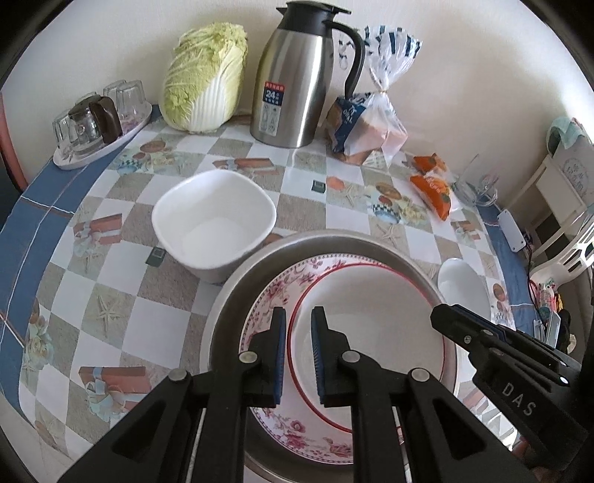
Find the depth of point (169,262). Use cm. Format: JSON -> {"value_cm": 22.4}
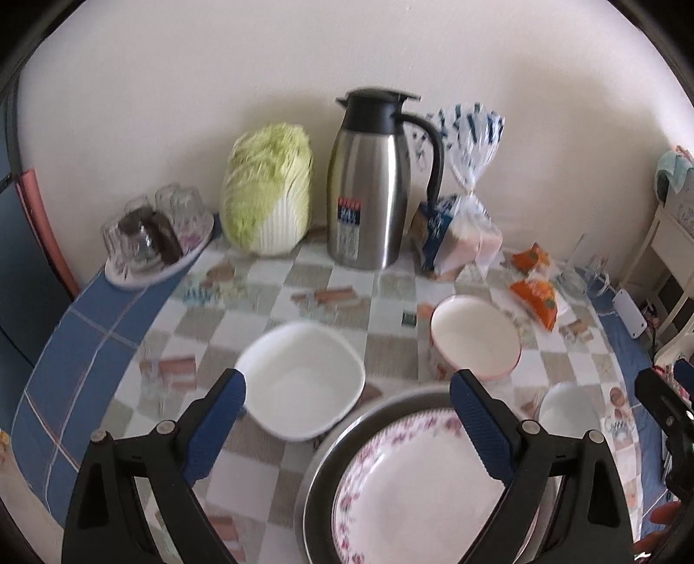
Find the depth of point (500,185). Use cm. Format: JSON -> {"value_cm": 42.2}
